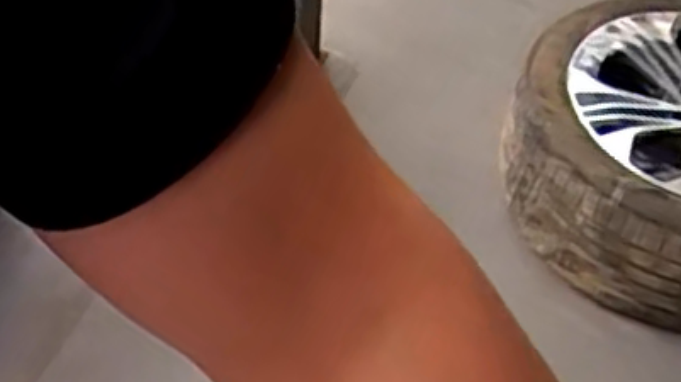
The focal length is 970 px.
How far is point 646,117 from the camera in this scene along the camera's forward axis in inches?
62.22

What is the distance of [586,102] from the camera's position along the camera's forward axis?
5.264 feet

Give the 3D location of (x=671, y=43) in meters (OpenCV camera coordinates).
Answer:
(0.592, -0.264, 1.722)

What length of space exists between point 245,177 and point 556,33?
1562 millimetres

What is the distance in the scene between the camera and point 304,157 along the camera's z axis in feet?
0.785

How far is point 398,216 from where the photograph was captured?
0.253m

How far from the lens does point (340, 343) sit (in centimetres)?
23.8

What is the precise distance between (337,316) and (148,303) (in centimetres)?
4.9

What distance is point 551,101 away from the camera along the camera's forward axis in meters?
1.577

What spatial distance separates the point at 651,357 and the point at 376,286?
144.9 cm

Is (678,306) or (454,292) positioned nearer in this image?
(454,292)

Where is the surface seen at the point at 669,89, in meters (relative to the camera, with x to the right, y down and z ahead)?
(0.549, -0.170, 1.603)

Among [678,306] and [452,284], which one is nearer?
[452,284]

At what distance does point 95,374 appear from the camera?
1437mm

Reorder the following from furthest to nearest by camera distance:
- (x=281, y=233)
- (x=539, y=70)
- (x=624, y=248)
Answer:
1. (x=539, y=70)
2. (x=624, y=248)
3. (x=281, y=233)

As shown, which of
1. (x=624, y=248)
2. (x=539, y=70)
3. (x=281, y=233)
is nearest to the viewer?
(x=281, y=233)

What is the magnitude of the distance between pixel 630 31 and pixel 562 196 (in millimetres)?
404

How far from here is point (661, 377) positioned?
61.88 inches

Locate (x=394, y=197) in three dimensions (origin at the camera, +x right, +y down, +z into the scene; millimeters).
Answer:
(14, 2, 255)

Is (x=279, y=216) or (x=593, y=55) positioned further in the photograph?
(x=593, y=55)

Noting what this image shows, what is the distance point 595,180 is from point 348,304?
1.297 meters

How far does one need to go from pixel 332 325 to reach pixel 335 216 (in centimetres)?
2.7

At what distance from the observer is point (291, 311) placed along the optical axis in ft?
0.770
